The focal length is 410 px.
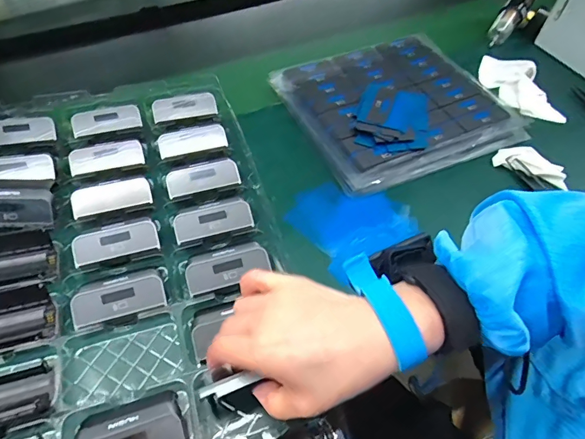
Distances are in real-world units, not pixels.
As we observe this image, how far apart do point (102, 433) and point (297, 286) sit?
0.167 metres

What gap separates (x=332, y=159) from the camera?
46.9 centimetres

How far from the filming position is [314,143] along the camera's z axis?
1.595ft

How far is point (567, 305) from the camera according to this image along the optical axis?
0.857ft

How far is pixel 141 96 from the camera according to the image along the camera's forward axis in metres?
0.514

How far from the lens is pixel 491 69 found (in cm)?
62.3

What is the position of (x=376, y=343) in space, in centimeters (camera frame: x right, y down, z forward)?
(5.1, 7.5, 24.7)

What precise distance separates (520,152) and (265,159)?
0.296m

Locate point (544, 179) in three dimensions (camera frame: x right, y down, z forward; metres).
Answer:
(0.291, -0.046, 0.470)

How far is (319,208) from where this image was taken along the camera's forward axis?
441 millimetres

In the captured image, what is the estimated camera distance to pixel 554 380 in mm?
443

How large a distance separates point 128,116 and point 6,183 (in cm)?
14.8

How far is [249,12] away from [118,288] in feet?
2.836

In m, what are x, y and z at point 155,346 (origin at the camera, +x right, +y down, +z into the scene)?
(-0.116, 0.107, 0.348)

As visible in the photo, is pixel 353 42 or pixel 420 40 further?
pixel 353 42

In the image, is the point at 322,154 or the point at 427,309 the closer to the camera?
the point at 427,309

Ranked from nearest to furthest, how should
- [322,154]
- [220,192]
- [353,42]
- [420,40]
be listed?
[220,192]
[322,154]
[420,40]
[353,42]

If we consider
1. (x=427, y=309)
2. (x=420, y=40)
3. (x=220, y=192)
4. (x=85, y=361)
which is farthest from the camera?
(x=420, y=40)

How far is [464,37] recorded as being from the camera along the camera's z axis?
68.4cm

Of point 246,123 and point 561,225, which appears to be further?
point 246,123

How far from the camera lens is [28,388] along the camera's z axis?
0.316 m

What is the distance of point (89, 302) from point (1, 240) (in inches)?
4.47

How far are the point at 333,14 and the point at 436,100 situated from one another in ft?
1.584
